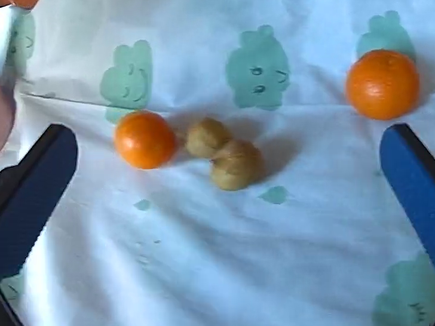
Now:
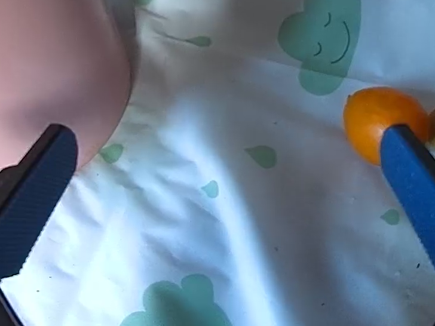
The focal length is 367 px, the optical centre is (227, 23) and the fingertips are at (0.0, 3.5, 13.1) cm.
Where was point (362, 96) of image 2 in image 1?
[124, 118]
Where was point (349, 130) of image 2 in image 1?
[119, 146]
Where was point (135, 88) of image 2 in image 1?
[13, 128]
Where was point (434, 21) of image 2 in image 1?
[218, 56]
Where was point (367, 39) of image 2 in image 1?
[161, 79]
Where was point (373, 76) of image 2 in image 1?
[167, 107]
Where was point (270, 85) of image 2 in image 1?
[86, 120]
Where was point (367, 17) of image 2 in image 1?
[159, 62]
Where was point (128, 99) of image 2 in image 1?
[8, 136]
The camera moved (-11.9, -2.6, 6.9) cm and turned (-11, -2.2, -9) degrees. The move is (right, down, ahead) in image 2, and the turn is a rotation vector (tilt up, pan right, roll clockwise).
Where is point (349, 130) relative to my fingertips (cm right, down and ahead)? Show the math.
Same point in image 1: (119, 146)
Lens distortion: too large to triangulate
Depth by eye ≈ 14.8 cm
Right of the camera ≈ 5.3 cm
Down from the camera ≈ 4.6 cm
Offset = (right, down, depth) - fingertips = (5.3, 4.6, 14.8) - (0.0, 3.5, 13.1) = (5.3, 1.1, 1.7) cm
If I closed now, would that point be between the fingertips? no
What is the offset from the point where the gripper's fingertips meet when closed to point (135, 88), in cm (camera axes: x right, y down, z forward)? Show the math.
Same point in image 1: (13, 128)
Lens distortion: too large to triangulate
Depth by eye ≈ 19.2 cm
Right of the camera = (x - centre x) × depth / focal length = (135 - 227) × 19.2 / 367 = -4.8 cm
Down from the camera = (y - centre y) × depth / focal length = (88 - 23) × 19.2 / 367 = 3.4 cm
Offset = (right, down, depth) - fingertips = (-4.8, 3.4, 19.2) - (0.0, 3.5, 13.1) = (-4.8, -0.1, 6.1) cm
If I closed now, would that point be between the fingertips? no
